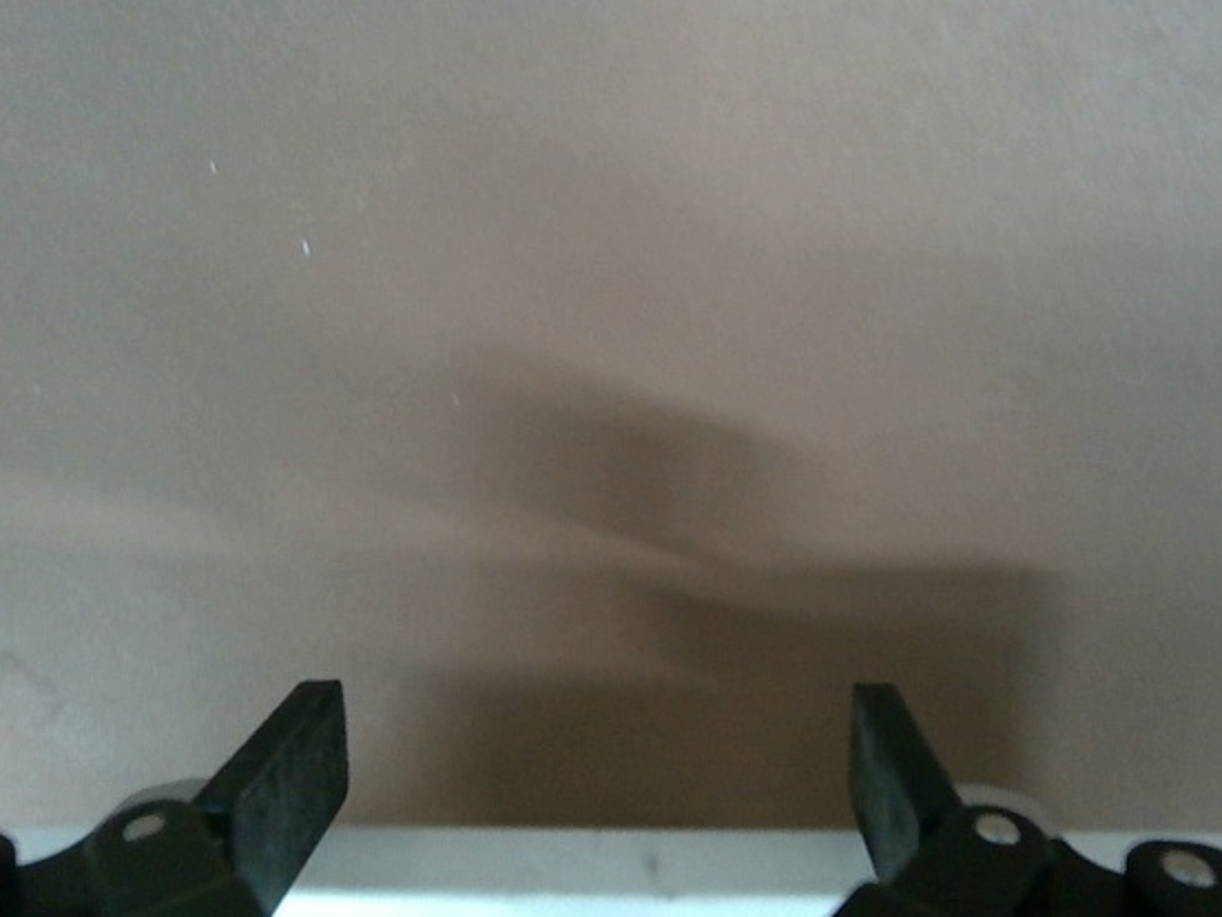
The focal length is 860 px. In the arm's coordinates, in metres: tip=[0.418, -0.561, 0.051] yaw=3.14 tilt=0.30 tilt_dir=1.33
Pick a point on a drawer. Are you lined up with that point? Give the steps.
Drawer: pixel (601, 876)
Spot straight below the gripper: (627, 565)
Error right in the picture: about 0.001 m
Error up in the picture: about -0.024 m
Picture right, in the arm's axes = (cos(yaw), sin(yaw)) = (cos(3.14), sin(3.14)) = (-1.000, 0.002)
Picture up, in the arm's axes = (-sin(yaw), cos(yaw)) = (-0.002, -1.000)
Move = error right * picture right + error up * picture up = 0.001 * (-1.000, 0.002) + (-0.024) * (-0.002, -1.000) = (-0.001, 0.024) m
Target = tip + move = (0.418, -0.561) + (-0.001, 0.024) = (0.417, -0.537) m
Distance to move = sqrt((-0.001)^2 + 0.024^2) = 0.024 m
Lined up (within 0.02 m)? 0.024 >= 0.02, so no
